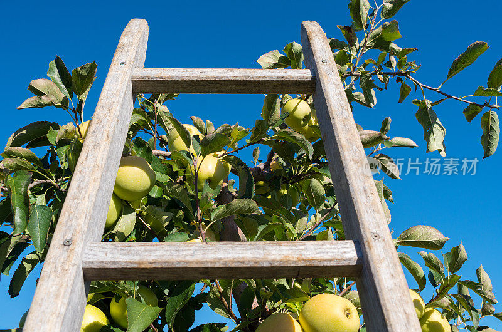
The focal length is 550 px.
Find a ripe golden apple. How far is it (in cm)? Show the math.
Location: (329, 314)
Endpoints: (300, 312), (358, 316)
Apparent size = √((358 − 300)² + (316 − 312)²) = 58 px
Actual size ≈ 7.7 cm
Depth = focal length × actual size / apparent size = 550 × 7.7 / 58 = 73.0 cm
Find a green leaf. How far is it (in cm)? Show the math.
Location: (19, 198)
Endpoints: (19, 171), (20, 233)
Apparent size = √((20 − 19)² + (233 − 171)²) = 62 px
Actual size ≈ 8.2 cm
Depth = focal length × actual size / apparent size = 550 × 8.2 / 62 = 72.7 cm
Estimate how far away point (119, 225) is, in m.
0.843
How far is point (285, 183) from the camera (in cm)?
111.0
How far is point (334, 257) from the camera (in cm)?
58.3
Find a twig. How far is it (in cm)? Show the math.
Location: (224, 302)
Endpoints: (214, 280), (235, 322)
Apparent size = √((235 − 214)² + (322 − 280)²) = 47 px
Actual size ≈ 7.2 cm
Depth = focal length × actual size / apparent size = 550 × 7.2 / 47 = 84.3 cm
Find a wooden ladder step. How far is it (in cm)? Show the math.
Location: (219, 260)
Endpoints: (82, 262), (361, 259)
Apparent size = √((361 − 82)² + (262 − 259)²) = 279 px
Actual size ≈ 29.0 cm
Depth = focal length × actual size / apparent size = 550 × 29.0 / 279 = 57.2 cm
